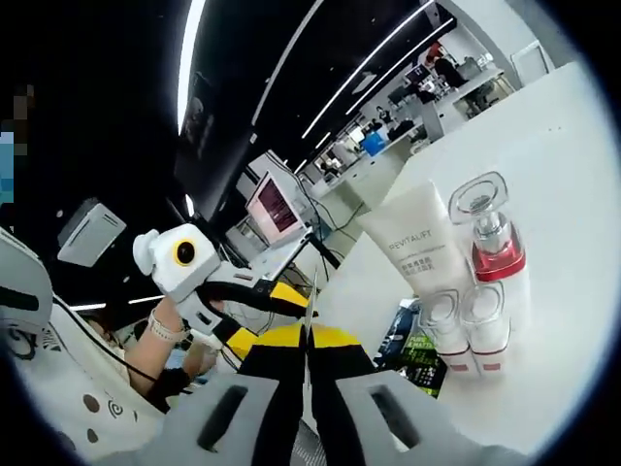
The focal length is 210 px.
[request] Given the point at (410,292) and the point at (382,342), return the one closer to the camera.
[reply] point at (382,342)
[request] The point at (341,350): less than 6 in from camera? Return a boolean.
[reply] True
[request] What is the depth value of the point at (398,90)? Answer in inches. Leave out the unit.
[reply] 144.6
[request] What's the camera's distance to the point at (343,235)? Answer in inches. Leave out the unit.
[reply] 132.4
